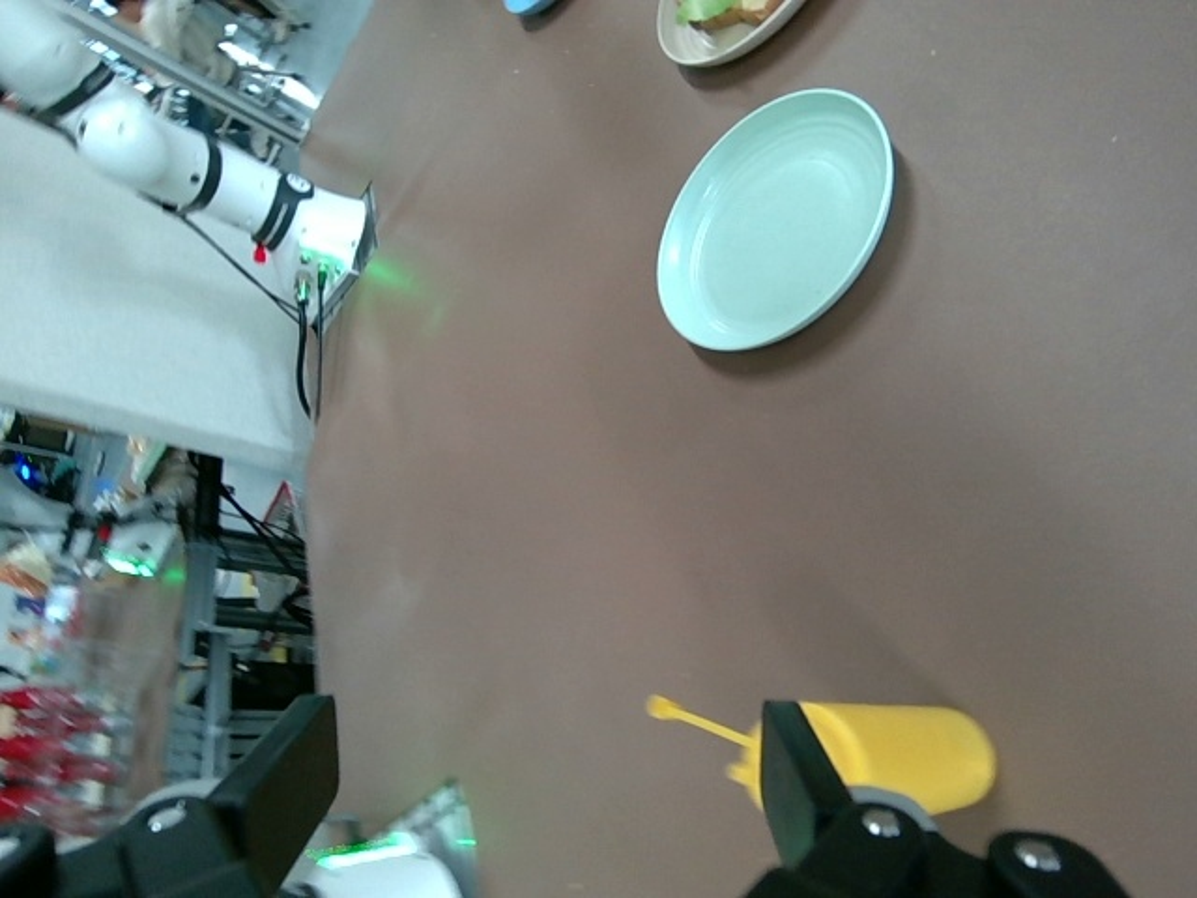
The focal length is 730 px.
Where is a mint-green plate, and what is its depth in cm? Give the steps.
Pixel: (775, 223)
Endpoints: (673, 325), (879, 119)
Apparent span = √((879 - 673)² + (325 - 119)²) = 291 px
Real span ≈ 19.6 cm
Distance from the camera = focal length × real span / apparent span = 730 × 19.6 / 291 = 49.2 cm
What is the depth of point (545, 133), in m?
0.840
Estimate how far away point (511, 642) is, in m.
0.646
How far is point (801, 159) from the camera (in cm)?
52.9
